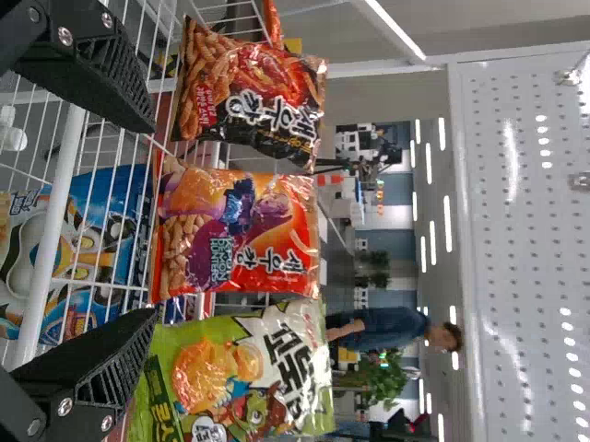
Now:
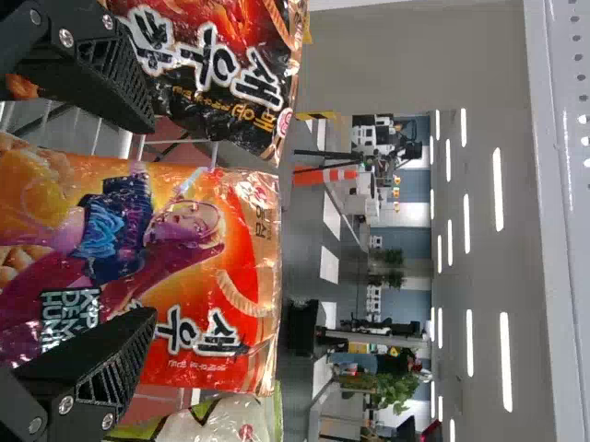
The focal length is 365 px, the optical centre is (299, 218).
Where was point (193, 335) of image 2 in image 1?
[280, 262]
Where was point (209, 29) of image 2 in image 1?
[279, 99]
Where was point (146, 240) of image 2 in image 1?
[251, 214]
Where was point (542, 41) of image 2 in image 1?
[459, 103]
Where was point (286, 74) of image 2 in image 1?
[317, 119]
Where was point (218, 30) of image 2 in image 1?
[283, 99]
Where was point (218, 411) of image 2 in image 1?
[290, 307]
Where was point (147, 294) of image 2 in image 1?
[252, 242]
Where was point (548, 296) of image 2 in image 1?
[461, 236]
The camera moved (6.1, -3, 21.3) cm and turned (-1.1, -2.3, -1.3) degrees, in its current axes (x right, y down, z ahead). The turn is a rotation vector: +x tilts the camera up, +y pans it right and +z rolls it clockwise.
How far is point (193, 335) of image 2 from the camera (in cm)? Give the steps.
In image 1: (280, 262)
Lens distortion: small
Without the rotation = (280, 262) rotated by (1.1, 2.3, 1.3) degrees = (294, 255)
Disparity in x = 294 - 193 = 101 px
Pixels from centre = 294 - 299 = -5 px
Depth = (focal length * move right - pixels from centre * move ahead) / disparity = (365 * 6.1 - (-5) * 21.3) / 101 = (2226.5 - (-106.5)) / 101 = 2333 / 101 = 23.1 cm
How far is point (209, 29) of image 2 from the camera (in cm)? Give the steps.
In image 1: (279, 99)
Lens distortion: small
Without the rotation = (279, 99) rotated by (1.1, 2.3, 1.3) degrees = (296, 91)
Disparity in x = 296 - 209 = 87 px
Pixels from centre = 296 - 299 = -3 px
Depth = (focal length * move right - pixels from centre * move ahead) / disparity = (365 * 6.1 - (-3) * 21.3) / 87 = (2226.5 - (-63.9)) / 87 = 2290.4 / 87 = 26.3 cm
